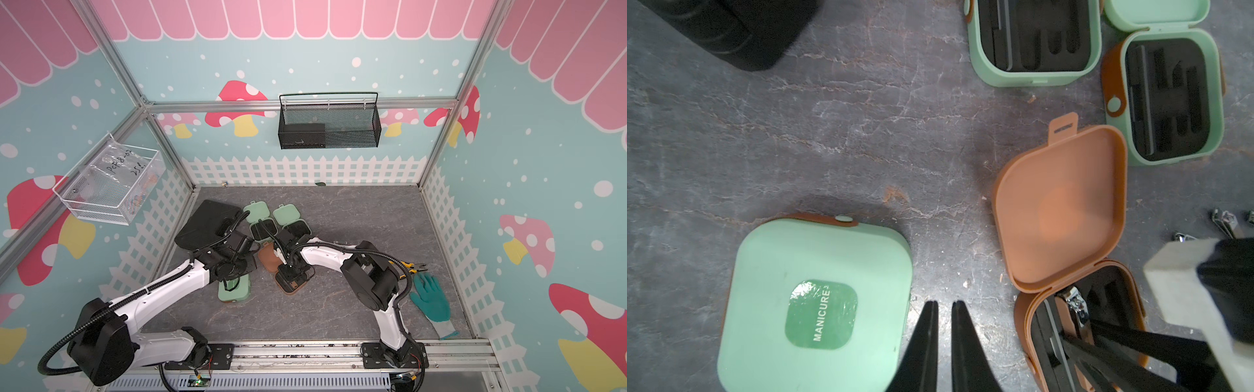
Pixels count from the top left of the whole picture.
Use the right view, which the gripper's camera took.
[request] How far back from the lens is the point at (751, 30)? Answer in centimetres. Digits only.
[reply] 12.1
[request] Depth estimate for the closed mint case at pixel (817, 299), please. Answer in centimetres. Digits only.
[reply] 13.7
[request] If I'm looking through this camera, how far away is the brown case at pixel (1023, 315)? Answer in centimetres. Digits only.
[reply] 17.8
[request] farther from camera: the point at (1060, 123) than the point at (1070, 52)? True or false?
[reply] False.
